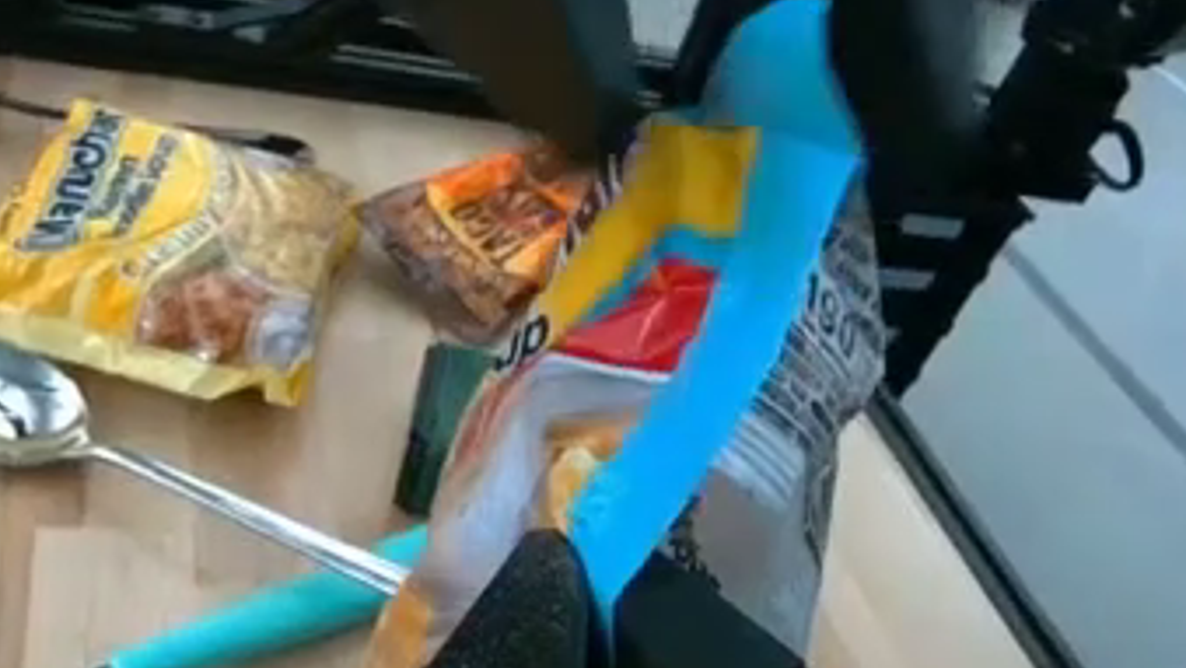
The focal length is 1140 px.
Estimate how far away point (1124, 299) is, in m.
2.477
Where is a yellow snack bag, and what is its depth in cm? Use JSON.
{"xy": [148, 271], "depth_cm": 36.2}
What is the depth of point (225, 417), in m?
0.371
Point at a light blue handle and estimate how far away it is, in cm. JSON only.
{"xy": [320, 606], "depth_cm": 30.7}
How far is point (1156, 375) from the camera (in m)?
2.245
